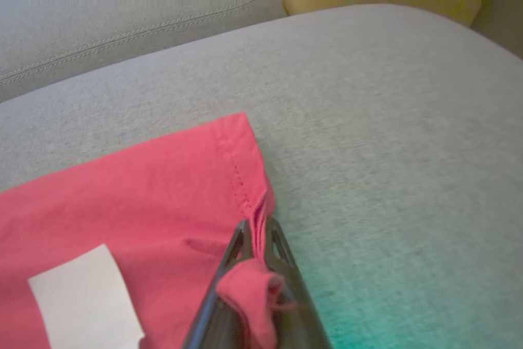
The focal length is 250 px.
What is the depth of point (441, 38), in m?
0.20
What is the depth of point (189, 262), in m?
0.10
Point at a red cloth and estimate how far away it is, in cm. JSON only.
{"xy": [105, 207], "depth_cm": 11.7}
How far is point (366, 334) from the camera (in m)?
0.09
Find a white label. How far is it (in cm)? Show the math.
Location: (84, 305)
Edges: (47, 335), (132, 305)
Apparent size = √((132 − 47)² + (335 − 305)²) = 90 px
Real size ≈ 3.5 cm
Depth = focal length × real size ÷ apparent size = 250 × 3.5 ÷ 90 = 9.7 cm
